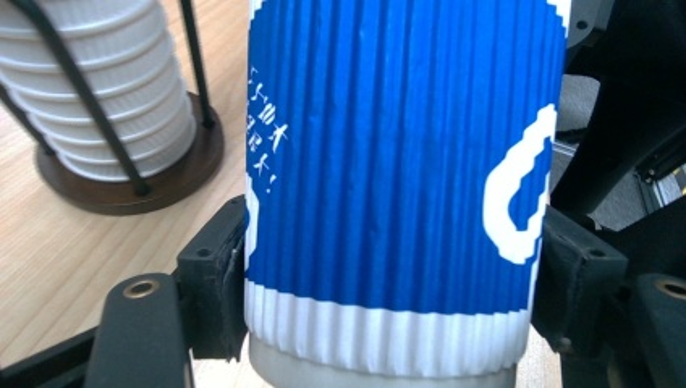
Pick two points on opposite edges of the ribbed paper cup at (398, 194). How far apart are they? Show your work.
True size ~ 5.5 cm
Opposite edges: (246, 194), (546, 194)
Size in the image = 546 - 246 = 300 px
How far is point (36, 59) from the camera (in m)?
0.140
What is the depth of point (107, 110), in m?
0.165
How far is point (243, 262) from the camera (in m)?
0.077
